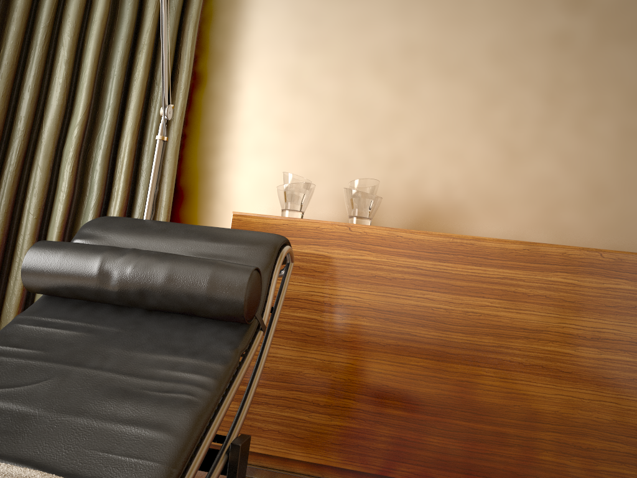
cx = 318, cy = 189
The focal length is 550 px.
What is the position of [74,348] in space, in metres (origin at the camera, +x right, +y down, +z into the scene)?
(-0.52, 0.34, 1.18)

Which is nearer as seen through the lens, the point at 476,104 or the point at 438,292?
the point at 438,292

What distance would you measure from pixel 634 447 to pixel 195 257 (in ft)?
4.81

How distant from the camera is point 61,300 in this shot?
1345 mm

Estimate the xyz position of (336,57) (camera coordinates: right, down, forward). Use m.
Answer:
(0.08, -0.61, 2.55)

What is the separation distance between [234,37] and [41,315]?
1.73 metres

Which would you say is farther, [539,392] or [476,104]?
[476,104]

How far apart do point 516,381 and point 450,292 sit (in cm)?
34

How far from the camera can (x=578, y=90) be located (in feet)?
7.70

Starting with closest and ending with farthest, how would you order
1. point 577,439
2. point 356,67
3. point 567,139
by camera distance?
point 577,439
point 567,139
point 356,67

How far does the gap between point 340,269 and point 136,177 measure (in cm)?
97

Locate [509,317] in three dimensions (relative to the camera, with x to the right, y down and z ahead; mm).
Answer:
(631, 422, 1817)

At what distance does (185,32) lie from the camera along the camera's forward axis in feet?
8.03

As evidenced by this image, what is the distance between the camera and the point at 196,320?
1281mm

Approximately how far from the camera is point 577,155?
2298 millimetres

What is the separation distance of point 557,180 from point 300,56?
4.16 feet

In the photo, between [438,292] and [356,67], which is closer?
[438,292]

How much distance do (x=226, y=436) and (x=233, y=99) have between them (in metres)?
1.73

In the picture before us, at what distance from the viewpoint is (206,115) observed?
8.56 ft

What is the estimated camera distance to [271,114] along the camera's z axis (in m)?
2.56

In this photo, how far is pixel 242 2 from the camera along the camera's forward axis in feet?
8.81

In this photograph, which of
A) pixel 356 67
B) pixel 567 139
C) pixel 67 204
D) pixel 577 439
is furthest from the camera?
pixel 356 67

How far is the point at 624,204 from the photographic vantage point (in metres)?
2.24
